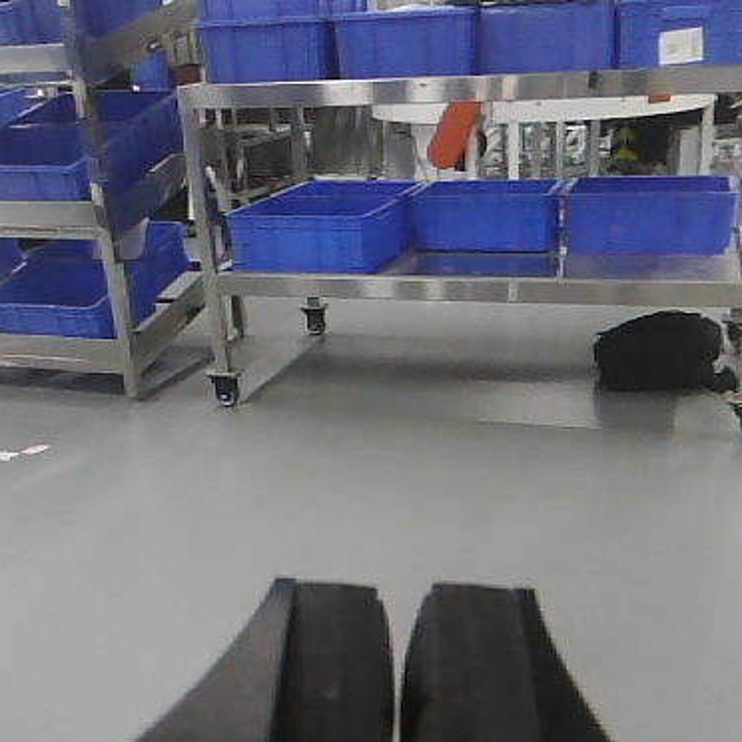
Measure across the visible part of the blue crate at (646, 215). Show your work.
True size ≈ 42.8 cm
Endpoints: (567, 215), (735, 215)
Size in pixels = 735 - 567 = 168 px
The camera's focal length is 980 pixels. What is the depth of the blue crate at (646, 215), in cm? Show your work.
Depth = focal length · true size / size in pixels = 980 · 42.8 / 168 = 249.7 cm
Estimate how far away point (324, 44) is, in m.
2.427
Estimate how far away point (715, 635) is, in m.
1.650
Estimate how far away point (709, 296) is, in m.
2.310
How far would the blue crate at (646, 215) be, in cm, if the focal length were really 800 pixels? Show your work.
Depth = focal length · true size / size in pixels = 800 · 42.8 / 168 = 203.8 cm
